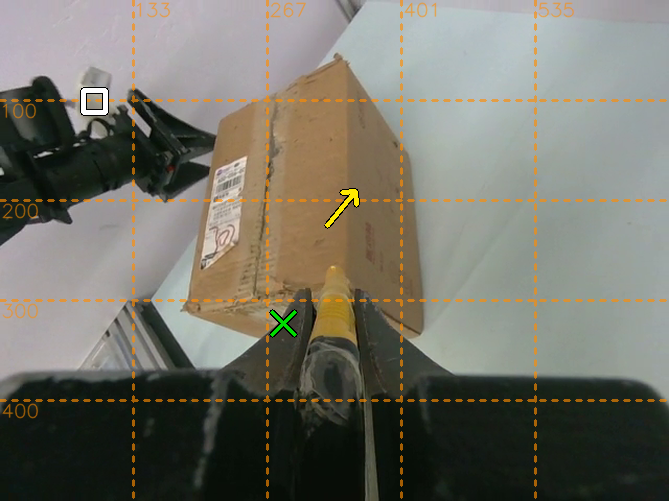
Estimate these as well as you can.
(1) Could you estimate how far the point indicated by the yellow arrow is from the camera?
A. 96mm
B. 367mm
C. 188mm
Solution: B
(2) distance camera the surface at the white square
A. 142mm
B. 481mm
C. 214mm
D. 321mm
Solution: B
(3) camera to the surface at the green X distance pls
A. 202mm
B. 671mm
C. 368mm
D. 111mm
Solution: D
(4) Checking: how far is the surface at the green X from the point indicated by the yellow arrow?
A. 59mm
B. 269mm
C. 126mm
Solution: B
